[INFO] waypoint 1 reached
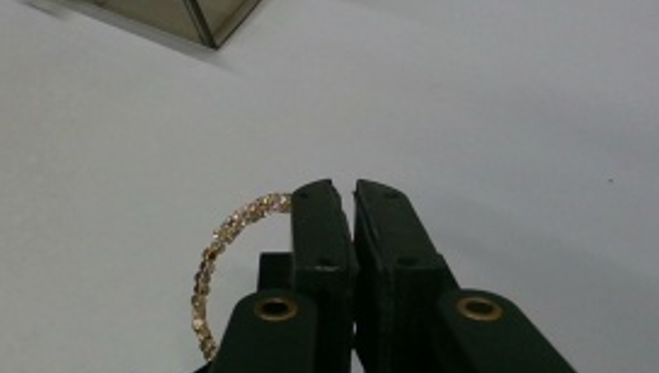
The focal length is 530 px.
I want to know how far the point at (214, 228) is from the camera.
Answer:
about 17.7 centimeters
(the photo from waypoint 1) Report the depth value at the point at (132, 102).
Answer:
about 21.6 centimeters
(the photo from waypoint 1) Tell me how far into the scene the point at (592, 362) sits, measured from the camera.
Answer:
about 14.1 centimeters
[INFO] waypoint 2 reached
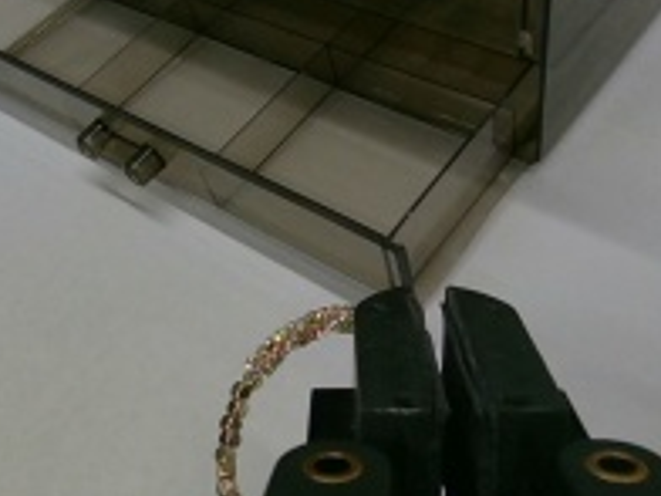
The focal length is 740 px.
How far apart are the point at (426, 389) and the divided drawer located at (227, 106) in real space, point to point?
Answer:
about 21.8 centimeters
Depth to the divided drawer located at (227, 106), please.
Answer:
about 28.0 centimeters
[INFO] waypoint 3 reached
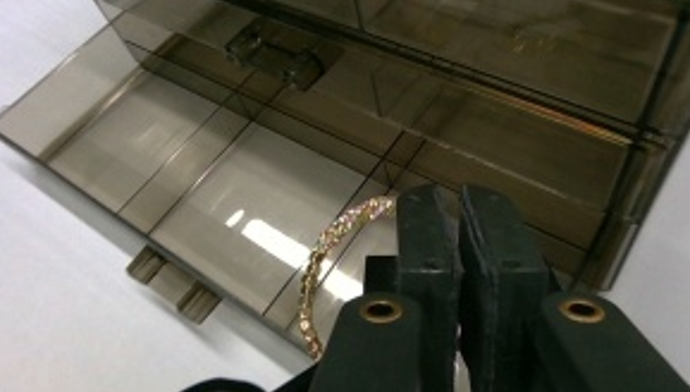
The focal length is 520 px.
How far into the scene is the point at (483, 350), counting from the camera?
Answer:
about 7.7 centimeters
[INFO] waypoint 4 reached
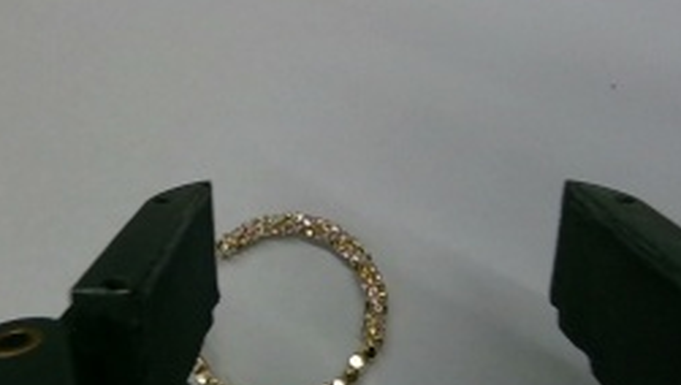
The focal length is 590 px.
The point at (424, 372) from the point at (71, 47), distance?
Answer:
about 13.7 centimeters
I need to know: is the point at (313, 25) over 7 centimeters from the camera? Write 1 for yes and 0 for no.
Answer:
1
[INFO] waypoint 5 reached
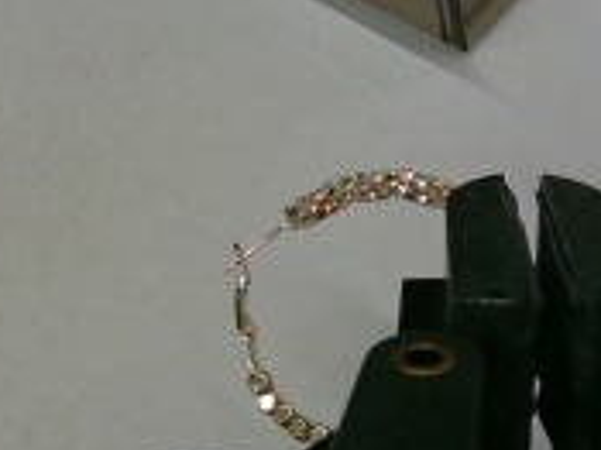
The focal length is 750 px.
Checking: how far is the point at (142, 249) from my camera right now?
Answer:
about 19.8 centimeters
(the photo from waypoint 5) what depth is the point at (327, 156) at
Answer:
about 19.7 centimeters
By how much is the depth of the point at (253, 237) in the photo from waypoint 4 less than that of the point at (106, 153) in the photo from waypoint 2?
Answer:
11.3 centimeters
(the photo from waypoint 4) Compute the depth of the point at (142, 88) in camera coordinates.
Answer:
about 16.4 centimeters
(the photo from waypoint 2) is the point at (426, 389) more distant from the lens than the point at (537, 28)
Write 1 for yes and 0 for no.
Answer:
0
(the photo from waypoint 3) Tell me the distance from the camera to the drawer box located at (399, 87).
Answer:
about 14.4 centimeters
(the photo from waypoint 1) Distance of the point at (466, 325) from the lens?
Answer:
about 6.8 centimeters
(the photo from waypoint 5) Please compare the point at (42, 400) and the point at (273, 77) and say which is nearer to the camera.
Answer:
the point at (42, 400)
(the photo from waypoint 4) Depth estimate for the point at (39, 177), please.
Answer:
about 15.1 centimeters
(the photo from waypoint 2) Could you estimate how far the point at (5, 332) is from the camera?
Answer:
about 23.1 centimeters
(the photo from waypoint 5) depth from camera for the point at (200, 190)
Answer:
about 20.2 centimeters
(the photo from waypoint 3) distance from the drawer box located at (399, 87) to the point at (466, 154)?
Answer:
about 2.7 centimeters
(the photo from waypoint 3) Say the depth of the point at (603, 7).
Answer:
about 8.7 centimeters
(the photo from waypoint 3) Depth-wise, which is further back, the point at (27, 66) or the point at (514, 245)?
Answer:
the point at (27, 66)
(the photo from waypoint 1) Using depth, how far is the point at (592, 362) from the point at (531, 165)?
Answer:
about 6.3 centimeters
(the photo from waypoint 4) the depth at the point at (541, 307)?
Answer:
about 12.4 centimeters
